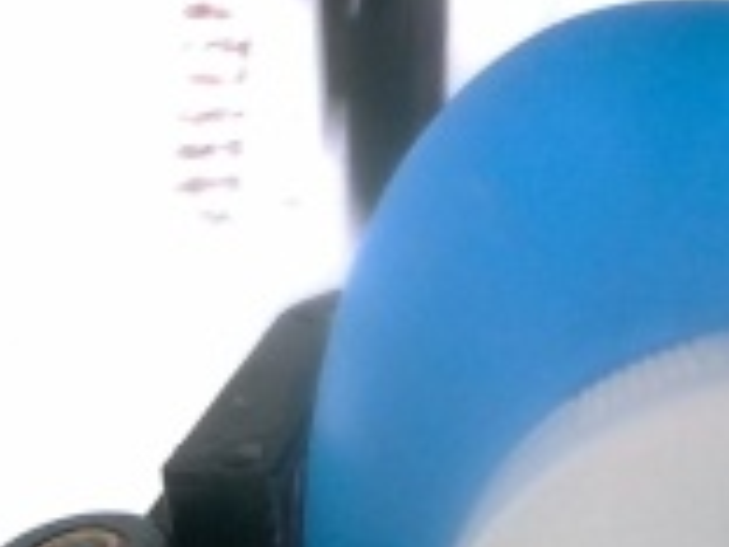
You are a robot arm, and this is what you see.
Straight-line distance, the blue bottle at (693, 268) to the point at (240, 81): 28 centimetres.
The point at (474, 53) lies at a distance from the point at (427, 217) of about 25 centimetres.
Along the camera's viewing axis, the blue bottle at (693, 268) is 8 centimetres out.
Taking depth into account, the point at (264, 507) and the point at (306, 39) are 27 centimetres apart.
